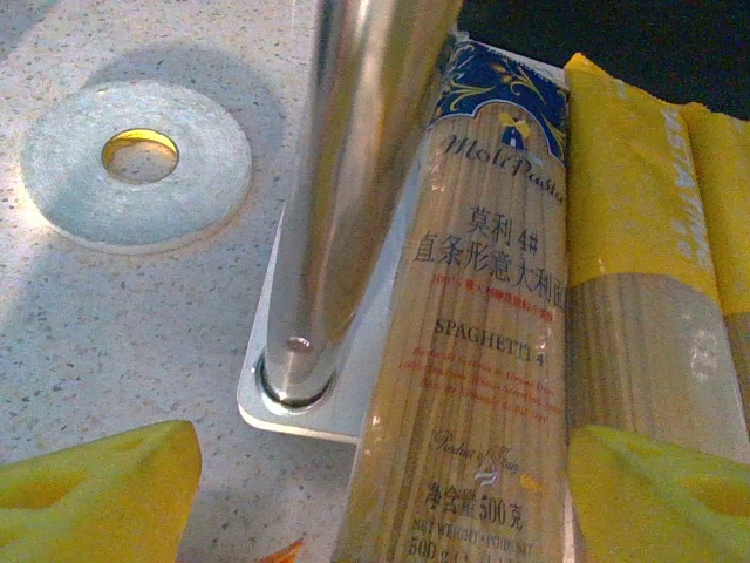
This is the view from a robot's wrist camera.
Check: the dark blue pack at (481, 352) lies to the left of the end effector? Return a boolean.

False

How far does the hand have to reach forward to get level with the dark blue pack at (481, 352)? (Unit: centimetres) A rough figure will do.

7

